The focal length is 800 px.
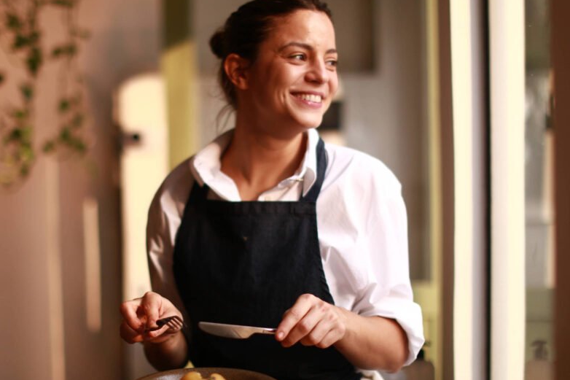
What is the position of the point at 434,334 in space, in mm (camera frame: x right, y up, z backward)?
(442, -428, -2412)

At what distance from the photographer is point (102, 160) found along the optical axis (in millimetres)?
2764

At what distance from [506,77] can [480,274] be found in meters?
0.43

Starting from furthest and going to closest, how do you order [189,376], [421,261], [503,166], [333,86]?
1. [421,261]
2. [503,166]
3. [333,86]
4. [189,376]

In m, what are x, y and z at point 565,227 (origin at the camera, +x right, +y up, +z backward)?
(0.38, -0.05, -1.12)

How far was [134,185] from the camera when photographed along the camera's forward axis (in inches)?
107

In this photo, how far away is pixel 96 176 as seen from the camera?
2774 mm

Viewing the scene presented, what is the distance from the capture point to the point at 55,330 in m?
2.83

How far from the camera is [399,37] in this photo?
8.20 ft

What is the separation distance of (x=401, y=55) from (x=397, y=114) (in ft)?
0.60

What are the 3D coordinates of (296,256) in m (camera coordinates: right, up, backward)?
(0.02, -0.11, -1.33)

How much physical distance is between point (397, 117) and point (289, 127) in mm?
1212

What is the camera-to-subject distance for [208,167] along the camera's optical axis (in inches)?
56.0

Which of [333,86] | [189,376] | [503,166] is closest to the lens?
[189,376]

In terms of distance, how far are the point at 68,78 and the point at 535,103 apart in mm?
1763

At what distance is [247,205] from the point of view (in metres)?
1.36

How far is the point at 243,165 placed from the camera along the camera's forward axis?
141 centimetres

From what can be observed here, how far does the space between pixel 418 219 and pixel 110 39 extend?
1.21 metres

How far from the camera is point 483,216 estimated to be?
5.79 feet

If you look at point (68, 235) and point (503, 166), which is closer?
point (503, 166)

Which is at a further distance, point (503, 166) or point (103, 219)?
point (103, 219)

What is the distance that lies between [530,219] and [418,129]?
91cm

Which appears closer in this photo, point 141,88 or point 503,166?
point 503,166
